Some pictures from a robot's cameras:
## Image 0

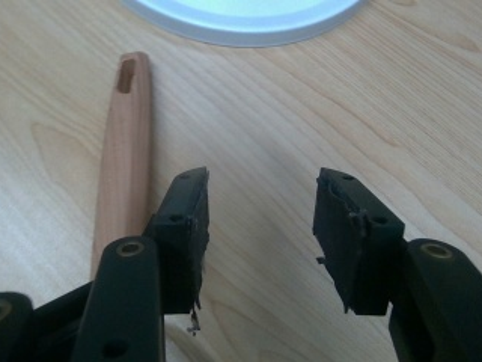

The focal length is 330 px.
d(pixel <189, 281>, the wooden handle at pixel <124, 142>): 0.096 m
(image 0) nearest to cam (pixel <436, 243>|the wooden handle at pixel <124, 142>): pixel <436, 243>
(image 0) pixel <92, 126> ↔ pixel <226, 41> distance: 0.088 m
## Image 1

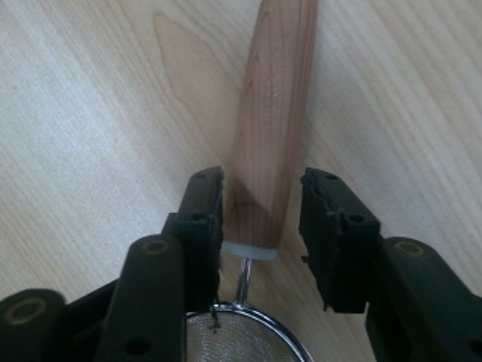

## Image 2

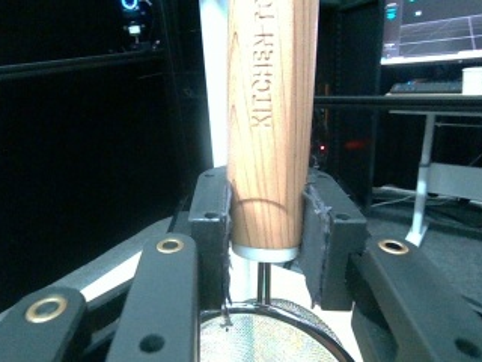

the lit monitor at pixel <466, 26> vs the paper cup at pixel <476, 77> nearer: the paper cup
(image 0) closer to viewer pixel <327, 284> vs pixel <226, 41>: pixel <327, 284>
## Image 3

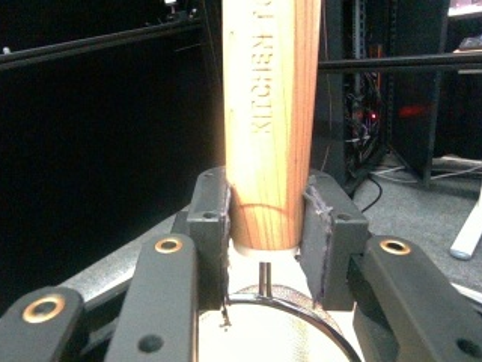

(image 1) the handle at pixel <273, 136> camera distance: 0.098 m
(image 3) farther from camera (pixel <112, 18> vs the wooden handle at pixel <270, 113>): pixel <112, 18>
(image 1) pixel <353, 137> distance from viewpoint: 0.136 m
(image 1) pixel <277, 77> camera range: 0.115 m
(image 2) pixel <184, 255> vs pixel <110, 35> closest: pixel <184, 255>
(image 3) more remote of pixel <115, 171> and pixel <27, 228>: pixel <115, 171>
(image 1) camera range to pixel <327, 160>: 0.135 m
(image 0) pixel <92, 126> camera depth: 0.167 m
